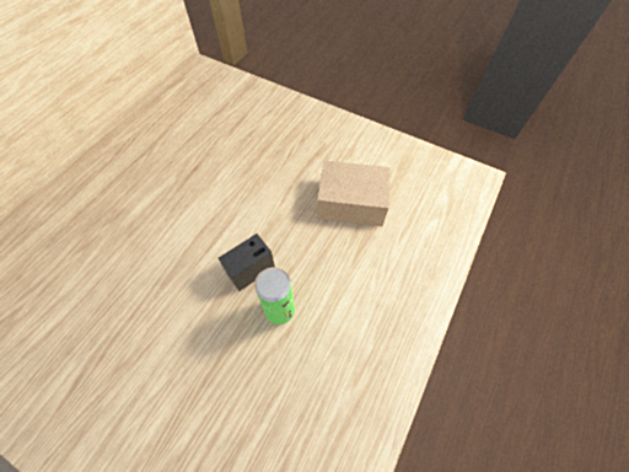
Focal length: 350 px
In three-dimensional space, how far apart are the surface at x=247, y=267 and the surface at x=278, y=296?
116 millimeters.

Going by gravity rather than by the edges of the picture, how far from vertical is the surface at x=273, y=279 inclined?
90 deg.

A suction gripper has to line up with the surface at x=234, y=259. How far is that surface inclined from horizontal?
0 deg.

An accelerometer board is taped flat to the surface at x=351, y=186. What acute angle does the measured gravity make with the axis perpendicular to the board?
0 deg.

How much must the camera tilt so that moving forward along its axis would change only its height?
29 deg.

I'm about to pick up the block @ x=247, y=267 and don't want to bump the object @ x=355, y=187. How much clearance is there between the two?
129 millimeters.

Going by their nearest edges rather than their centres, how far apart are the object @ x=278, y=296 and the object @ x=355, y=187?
177 millimeters.

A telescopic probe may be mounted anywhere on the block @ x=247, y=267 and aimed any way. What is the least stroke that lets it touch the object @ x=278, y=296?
48 millimeters.

